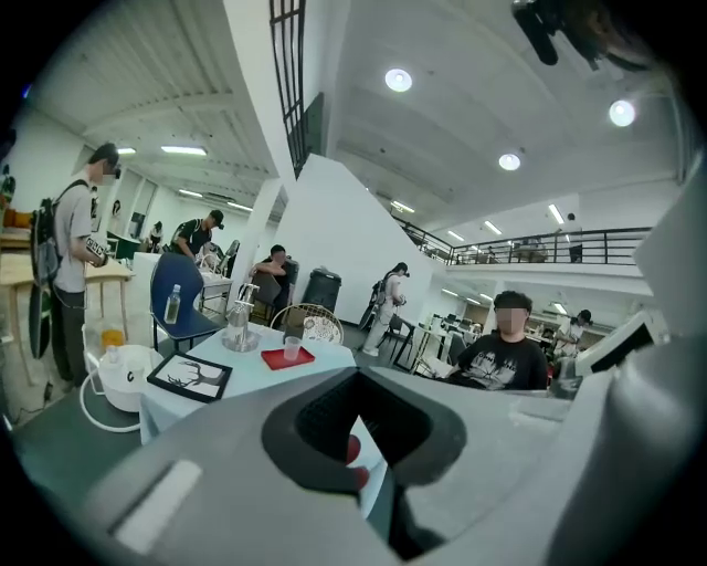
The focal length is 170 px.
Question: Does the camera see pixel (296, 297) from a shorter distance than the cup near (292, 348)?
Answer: No

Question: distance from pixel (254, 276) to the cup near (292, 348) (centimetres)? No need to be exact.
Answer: Roughly 174 centimetres

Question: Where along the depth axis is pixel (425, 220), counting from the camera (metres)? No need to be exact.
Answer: Roughly 6.56 metres

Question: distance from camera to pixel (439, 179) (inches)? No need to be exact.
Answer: Roughly 199 inches

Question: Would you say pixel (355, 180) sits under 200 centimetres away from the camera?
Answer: No

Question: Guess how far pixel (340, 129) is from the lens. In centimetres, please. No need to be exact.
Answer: Roughly 434 centimetres

